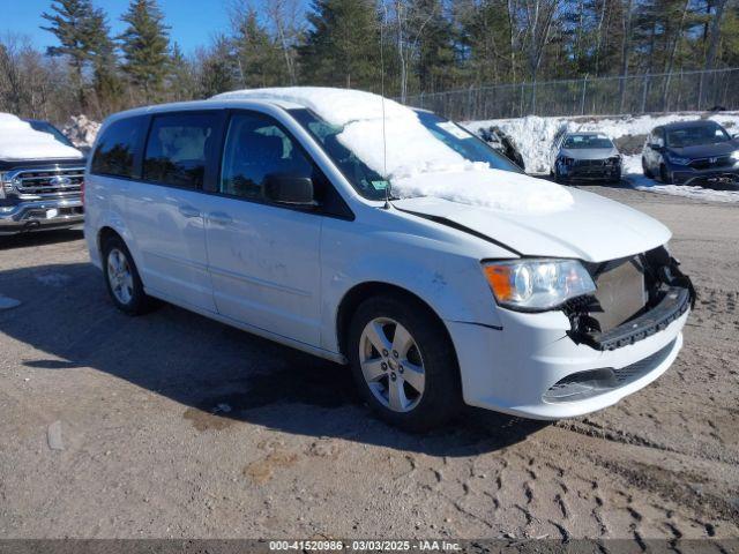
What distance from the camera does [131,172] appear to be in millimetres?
5383

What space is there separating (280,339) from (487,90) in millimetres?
33664

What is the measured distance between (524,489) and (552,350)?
0.68 metres

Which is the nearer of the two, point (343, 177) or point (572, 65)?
point (343, 177)

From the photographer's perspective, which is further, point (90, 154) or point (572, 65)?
point (572, 65)

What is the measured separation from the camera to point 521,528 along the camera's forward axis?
2666 millimetres

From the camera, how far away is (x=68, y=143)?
35.8 ft

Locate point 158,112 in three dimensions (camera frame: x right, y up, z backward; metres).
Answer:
(-1.78, 1.39, -5.16)

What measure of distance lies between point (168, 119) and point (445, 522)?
387 cm

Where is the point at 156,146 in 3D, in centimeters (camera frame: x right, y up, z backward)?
(-178, 110, -512)

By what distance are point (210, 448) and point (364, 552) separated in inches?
48.5

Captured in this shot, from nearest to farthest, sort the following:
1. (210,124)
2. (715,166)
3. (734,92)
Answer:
1. (210,124)
2. (715,166)
3. (734,92)

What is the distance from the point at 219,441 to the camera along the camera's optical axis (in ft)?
11.5

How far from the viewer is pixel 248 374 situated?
4.39 metres

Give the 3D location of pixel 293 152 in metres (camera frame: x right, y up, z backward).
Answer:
(-0.48, 0.78, -3.87)

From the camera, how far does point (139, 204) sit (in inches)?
204

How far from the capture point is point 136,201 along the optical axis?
17.1ft

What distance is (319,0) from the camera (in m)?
29.4

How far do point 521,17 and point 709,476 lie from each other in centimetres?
4450

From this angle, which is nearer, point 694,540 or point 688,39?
point 694,540

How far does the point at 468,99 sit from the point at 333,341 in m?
34.3

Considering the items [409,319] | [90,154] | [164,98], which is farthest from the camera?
[164,98]

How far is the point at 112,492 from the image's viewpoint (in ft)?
10.00
